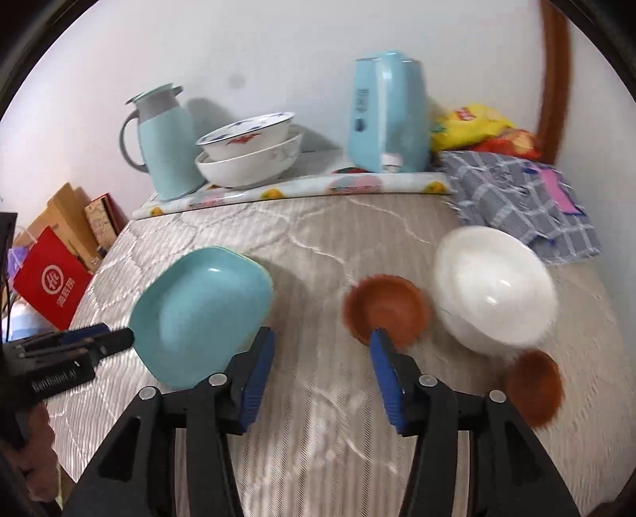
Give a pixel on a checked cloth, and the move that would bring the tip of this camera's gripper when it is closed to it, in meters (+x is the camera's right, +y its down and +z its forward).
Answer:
[517, 202], offset (0.272, -0.133, 0.125)

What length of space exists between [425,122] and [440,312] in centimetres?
31.4

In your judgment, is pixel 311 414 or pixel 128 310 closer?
pixel 311 414

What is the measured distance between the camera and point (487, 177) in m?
0.262

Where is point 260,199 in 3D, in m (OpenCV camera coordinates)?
(-0.097, -0.112, 0.362)

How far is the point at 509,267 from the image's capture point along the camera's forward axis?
0.191 metres

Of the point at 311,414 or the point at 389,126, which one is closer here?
the point at 311,414

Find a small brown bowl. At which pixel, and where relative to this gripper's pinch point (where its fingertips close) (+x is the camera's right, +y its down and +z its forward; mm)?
[385, 310], offset (56, -1, 87)

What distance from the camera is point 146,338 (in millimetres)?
195

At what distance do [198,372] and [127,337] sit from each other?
0.073 metres

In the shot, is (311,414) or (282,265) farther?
(282,265)

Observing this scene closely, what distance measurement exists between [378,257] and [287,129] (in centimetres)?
26.2

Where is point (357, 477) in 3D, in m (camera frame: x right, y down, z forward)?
(0.026, 0.154, 0.133)

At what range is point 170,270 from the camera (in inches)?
9.37

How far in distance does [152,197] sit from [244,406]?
0.596m

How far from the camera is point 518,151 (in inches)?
10.85

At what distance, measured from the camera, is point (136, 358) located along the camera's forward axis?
211mm

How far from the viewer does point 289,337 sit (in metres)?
0.219

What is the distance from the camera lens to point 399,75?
0.219 metres

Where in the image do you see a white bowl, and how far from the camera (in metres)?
(493,294), 0.197 metres
